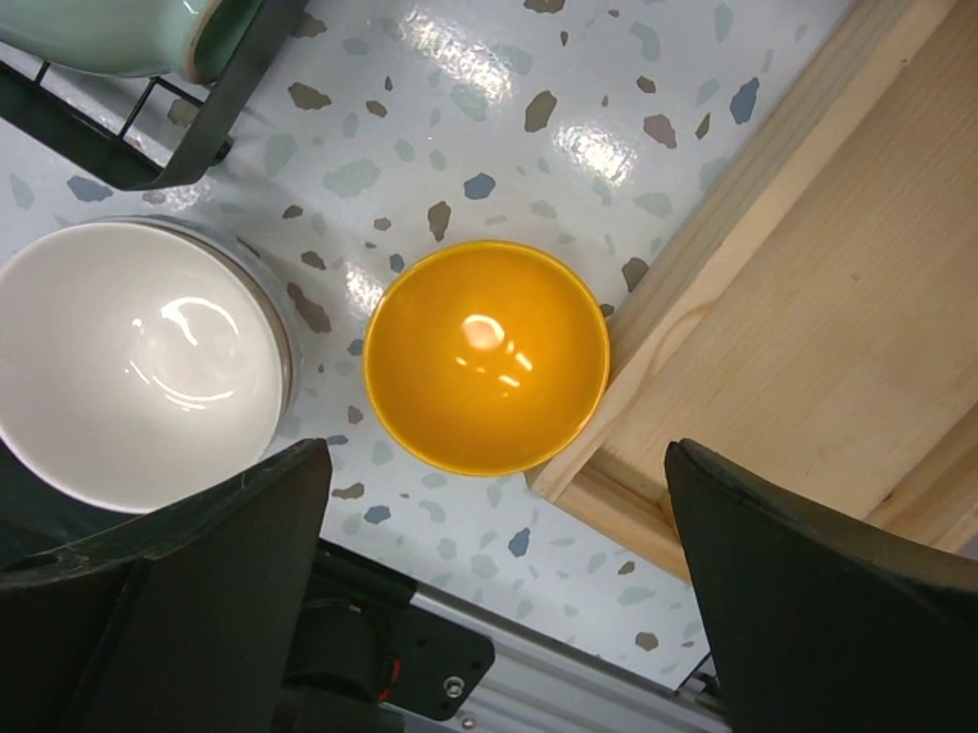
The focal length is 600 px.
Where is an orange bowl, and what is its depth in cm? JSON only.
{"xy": [486, 353], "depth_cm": 30.5}
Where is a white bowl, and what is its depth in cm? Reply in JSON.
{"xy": [135, 353], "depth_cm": 30.8}
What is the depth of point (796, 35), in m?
0.287
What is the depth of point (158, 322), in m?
0.308
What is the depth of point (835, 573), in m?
0.073
